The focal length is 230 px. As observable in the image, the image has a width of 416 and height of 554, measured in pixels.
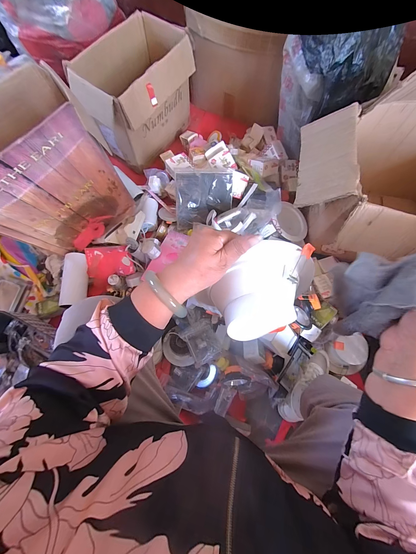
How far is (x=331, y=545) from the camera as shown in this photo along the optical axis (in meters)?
0.232

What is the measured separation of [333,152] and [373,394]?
592mm

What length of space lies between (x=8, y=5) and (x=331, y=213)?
4.097ft

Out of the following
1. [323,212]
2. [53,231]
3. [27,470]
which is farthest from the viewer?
[323,212]

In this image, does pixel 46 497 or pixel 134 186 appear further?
pixel 134 186

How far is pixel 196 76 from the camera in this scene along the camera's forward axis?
0.957m

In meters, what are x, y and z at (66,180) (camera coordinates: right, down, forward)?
(-0.321, -0.221, 0.527)

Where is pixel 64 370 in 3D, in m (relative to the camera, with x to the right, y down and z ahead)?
(-0.163, 0.106, 0.263)

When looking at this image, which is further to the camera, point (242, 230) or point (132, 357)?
point (242, 230)

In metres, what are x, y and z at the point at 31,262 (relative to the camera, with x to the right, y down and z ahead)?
(-0.610, -0.050, 0.800)

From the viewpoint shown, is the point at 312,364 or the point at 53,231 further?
the point at 312,364

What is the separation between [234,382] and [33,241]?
2.285ft

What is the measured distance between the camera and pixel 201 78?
952mm

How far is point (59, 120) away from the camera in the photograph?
0.404 metres

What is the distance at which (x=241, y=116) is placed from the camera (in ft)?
3.415

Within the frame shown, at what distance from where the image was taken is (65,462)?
19.6 cm

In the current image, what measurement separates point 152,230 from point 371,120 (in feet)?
2.616

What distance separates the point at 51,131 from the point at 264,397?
0.866m

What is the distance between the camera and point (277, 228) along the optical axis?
74.7cm

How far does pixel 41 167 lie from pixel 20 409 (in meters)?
0.435

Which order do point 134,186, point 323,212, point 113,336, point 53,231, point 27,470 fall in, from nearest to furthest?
1. point 27,470
2. point 113,336
3. point 53,231
4. point 323,212
5. point 134,186

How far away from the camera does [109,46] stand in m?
0.751

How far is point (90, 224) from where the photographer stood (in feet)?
2.397
